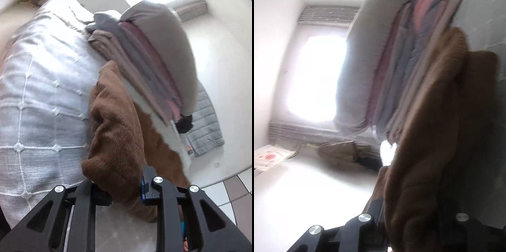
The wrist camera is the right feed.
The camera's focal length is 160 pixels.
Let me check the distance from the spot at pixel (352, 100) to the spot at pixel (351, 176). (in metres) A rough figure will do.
approximately 1.69 metres
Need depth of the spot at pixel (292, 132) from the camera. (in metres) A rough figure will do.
approximately 2.59 metres
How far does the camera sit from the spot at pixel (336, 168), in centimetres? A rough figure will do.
approximately 242 centimetres
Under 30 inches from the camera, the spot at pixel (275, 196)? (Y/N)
N
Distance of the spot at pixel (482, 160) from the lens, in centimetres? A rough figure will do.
approximately 20 centimetres
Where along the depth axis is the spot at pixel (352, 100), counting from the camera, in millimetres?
approximately 903 millimetres
